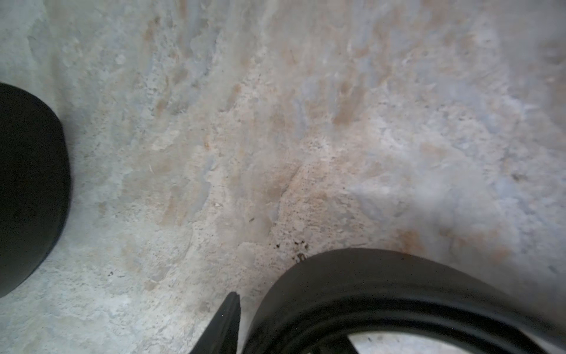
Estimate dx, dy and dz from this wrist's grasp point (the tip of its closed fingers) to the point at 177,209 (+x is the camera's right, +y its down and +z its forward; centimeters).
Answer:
(-5.1, -3.8, 0.6)

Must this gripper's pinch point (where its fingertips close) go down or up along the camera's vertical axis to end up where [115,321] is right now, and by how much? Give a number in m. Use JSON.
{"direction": "down", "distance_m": 0.026}

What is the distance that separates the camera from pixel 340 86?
81mm

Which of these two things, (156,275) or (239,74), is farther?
(156,275)

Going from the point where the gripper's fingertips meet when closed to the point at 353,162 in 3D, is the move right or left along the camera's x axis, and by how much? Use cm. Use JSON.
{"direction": "right", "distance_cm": 3.2}

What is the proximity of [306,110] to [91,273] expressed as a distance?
14.8 centimetres

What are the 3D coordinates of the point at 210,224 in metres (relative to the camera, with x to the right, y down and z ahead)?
(-0.033, 0.019, 0.098)

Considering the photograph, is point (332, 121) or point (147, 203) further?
point (147, 203)

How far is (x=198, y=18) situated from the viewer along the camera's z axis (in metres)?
0.09

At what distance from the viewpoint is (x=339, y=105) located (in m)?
0.08

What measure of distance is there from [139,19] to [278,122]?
81 mm

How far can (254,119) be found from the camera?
0.291 feet

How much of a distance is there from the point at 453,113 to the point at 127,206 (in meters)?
0.15

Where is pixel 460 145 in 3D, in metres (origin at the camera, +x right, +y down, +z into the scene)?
(0.070, -0.013, 0.075)

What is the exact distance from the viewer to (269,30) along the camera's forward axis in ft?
0.27

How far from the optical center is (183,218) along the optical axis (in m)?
0.10

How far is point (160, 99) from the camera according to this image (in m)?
0.10

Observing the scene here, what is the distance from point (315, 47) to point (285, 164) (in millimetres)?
46

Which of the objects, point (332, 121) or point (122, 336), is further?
point (122, 336)

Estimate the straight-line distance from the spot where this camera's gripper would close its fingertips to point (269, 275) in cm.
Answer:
1.0

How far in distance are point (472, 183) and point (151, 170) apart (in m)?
0.14

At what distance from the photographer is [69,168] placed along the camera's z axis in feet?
0.36

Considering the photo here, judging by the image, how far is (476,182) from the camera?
75mm

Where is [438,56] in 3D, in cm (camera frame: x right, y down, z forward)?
(6.0, -4.4, 7.3)

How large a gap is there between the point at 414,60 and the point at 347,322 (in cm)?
9.6
